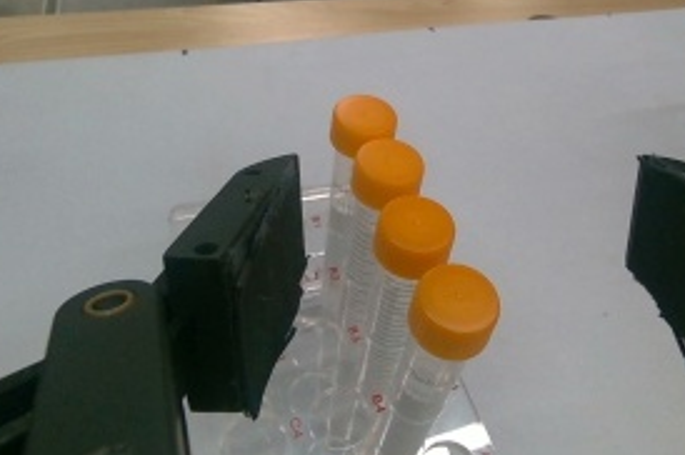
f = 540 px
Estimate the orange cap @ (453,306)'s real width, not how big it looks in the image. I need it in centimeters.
1.9 centimeters.

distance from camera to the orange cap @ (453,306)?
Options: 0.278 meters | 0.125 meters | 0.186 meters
0.125 meters

